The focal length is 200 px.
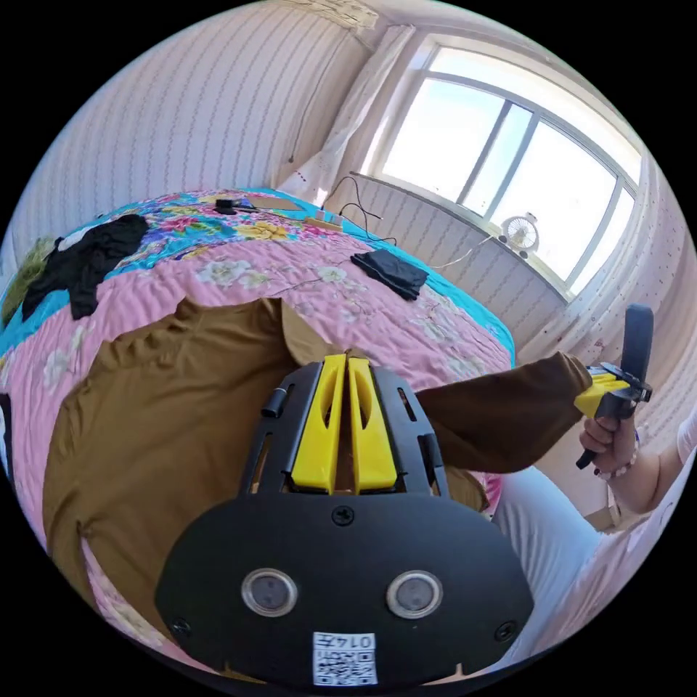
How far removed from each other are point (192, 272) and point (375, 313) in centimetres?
42.6

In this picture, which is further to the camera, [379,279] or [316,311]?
[379,279]

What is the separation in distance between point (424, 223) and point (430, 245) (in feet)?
0.556

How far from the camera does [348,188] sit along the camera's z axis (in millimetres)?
1420

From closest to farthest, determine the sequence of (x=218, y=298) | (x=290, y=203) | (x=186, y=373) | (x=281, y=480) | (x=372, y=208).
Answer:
(x=281, y=480) → (x=186, y=373) → (x=218, y=298) → (x=290, y=203) → (x=372, y=208)

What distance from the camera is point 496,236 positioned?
41.17 inches

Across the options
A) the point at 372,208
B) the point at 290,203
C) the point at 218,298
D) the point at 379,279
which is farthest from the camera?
the point at 372,208

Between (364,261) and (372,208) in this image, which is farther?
(372,208)

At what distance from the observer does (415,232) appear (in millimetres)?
1328

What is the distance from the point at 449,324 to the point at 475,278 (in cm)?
97.5

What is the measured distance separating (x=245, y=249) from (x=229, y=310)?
11.21 inches

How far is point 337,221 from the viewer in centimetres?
86.1

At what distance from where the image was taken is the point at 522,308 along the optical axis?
1089mm

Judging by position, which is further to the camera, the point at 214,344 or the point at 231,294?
the point at 231,294

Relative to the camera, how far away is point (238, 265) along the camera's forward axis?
0.406 meters

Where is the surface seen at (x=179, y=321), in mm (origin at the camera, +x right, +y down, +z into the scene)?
(-276, -56, 258)

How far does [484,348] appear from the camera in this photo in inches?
21.79

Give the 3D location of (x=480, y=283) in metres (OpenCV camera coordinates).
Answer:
(0.905, -0.510, 1.218)

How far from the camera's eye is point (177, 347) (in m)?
0.238

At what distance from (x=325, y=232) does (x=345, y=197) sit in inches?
42.95

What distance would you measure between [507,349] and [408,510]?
842 millimetres

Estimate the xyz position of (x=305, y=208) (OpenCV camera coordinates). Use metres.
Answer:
(-0.268, -0.859, 0.995)

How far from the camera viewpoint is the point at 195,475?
0.159m
